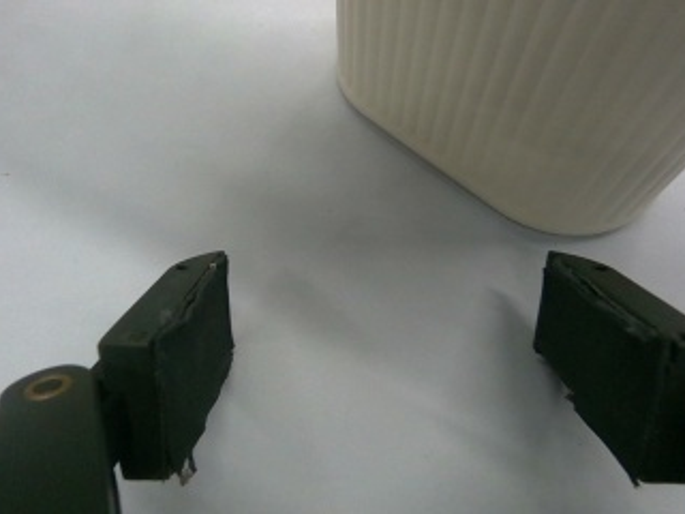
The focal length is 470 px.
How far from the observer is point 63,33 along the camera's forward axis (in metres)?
0.158

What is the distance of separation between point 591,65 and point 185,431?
0.290ft

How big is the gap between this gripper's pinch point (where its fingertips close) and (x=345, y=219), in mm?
20

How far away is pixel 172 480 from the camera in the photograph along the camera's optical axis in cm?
9.3

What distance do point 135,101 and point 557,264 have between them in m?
0.127

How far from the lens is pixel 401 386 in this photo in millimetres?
101

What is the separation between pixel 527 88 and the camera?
0.089 meters

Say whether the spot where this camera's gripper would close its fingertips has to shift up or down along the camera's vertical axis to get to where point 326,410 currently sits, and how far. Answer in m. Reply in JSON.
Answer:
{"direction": "down", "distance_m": 0.026}

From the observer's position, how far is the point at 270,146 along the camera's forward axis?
0.133 m

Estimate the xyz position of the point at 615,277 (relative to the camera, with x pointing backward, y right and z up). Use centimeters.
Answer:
(-8.0, 4.7, -0.4)

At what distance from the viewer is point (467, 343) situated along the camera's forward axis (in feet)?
0.347

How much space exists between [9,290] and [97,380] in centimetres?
7.0

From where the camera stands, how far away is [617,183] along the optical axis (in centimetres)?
9.8

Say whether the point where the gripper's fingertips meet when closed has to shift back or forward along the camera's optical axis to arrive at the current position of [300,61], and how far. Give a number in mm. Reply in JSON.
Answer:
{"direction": "forward", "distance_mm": 38}

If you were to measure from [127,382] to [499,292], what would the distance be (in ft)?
0.273

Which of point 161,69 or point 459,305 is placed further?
point 161,69

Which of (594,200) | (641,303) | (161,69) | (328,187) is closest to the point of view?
(641,303)

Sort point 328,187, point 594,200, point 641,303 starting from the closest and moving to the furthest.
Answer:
1. point 641,303
2. point 594,200
3. point 328,187

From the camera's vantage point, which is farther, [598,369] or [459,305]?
[459,305]

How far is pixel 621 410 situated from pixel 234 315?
0.079m

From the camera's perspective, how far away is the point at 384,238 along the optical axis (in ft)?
0.389

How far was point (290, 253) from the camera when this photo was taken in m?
0.117

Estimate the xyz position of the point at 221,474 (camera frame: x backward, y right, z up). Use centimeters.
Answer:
(-9.3, -2.4, -4.4)

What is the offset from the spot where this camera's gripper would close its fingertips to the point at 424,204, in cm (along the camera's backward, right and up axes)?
(-1.1, 1.3, 2.0)

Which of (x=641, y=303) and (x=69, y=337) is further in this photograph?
(x=69, y=337)

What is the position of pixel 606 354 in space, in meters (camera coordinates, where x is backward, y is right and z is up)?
(-0.071, 0.041, -0.015)

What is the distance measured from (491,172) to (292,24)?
0.303 ft
